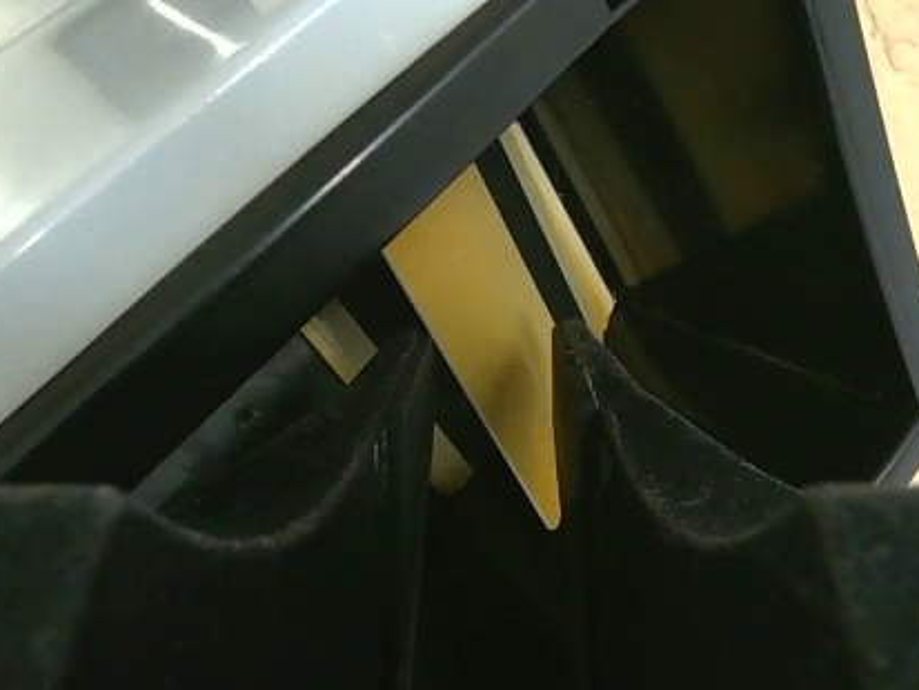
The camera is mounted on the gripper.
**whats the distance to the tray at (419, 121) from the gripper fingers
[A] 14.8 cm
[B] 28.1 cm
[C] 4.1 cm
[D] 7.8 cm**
[D]

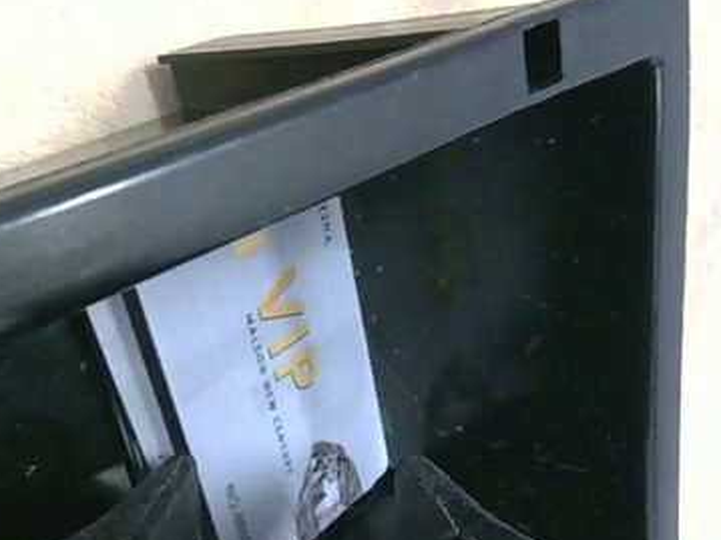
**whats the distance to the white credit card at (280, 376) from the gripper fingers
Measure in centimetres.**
2.1 cm

